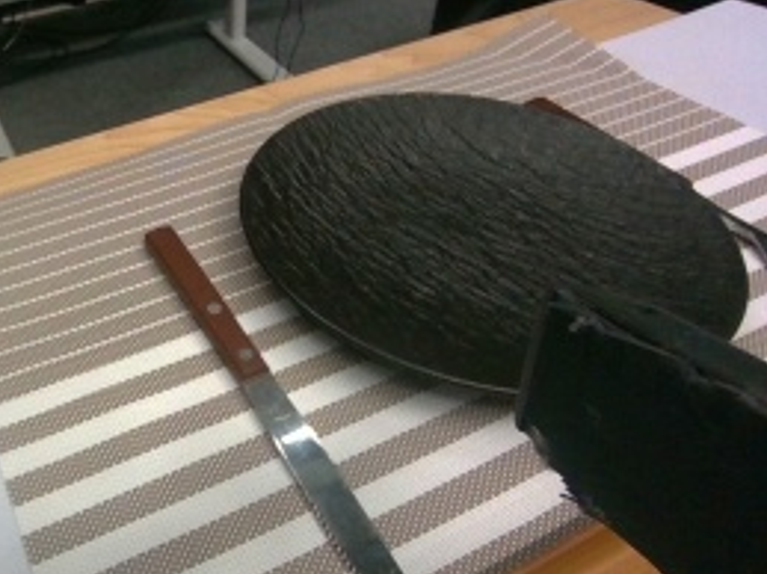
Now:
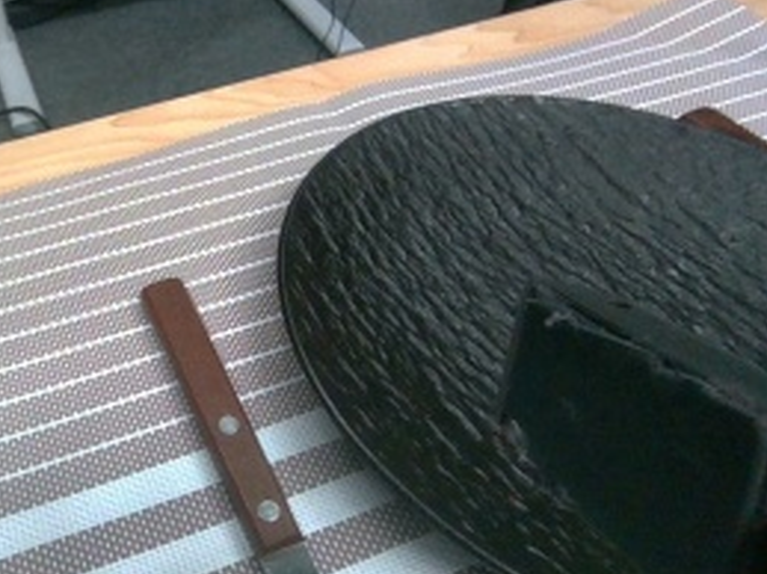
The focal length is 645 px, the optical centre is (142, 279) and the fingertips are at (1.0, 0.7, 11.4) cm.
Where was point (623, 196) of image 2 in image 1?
[479, 156]
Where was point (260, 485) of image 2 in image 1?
[237, 340]
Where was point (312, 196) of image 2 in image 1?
[261, 165]
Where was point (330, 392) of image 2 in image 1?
[286, 284]
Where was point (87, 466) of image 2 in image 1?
[117, 346]
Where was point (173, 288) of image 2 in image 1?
[167, 233]
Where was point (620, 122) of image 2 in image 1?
[476, 108]
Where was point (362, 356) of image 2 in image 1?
[302, 260]
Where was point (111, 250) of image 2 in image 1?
[117, 216]
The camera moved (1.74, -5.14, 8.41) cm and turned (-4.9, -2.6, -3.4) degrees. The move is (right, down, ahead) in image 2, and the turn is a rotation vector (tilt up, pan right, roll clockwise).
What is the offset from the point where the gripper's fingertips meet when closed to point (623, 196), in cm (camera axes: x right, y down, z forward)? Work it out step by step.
Match in image 1: (479, 156)
Lens distortion: small
With the camera's turn undone = (479, 156) rotated by (4.9, 2.6, 3.4) degrees = (533, 116)
Parallax in x = 533 - 623 = -90 px
Pixels from centre = 533 - 142 = 391 px
Depth = (focal length * move right - pixels from centre * move ahead) / parallax = (645 * 1.74 - 391 * 8.41) / (-90) = (1122.3 - 3288.31) / (-90) = -2166.01 / (-90) = 24.1 cm
Right of the camera ≈ 18.2 cm
Down from the camera ≈ -3.1 cm
Offset = (right, down, depth) - fingertips = (18.2, -3.1, 24.1) - (1.0, 0.7, 11.4) = (17.2, -3.8, 12.7) cm
Between the fingers? no
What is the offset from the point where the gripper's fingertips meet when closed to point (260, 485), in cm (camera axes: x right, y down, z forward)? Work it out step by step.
Match in image 1: (237, 340)
Lens distortion: small
With the camera's turn undone = (237, 340) rotated by (4.9, 2.6, 3.4) degrees = (264, 291)
Parallax in y = 291 - 485 = -194 px
Pixels from centre = 291 - 279 = 12 px
Depth = (focal length * move down - pixels from centre * move ahead) / parallax = (645 * (-5.14) - 12 * 8.41) / (-194) = (-3315.3 - 100.92) / (-194) = -3416.22 / (-194) = 17.6 cm
Right of the camera = (x - centre x) * depth / focal length = (260 - 142) * 17.6 / 645 = 3.2 cm
Down from the camera = (y - centre y) * depth / focal length = (485 - 279) * 17.6 / 645 = 5.6 cm
Offset = (right, down, depth) - fingertips = (3.2, 5.6, 17.6) - (1.0, 0.7, 11.4) = (2.2, 4.9, 6.2) cm
Between the fingers? no
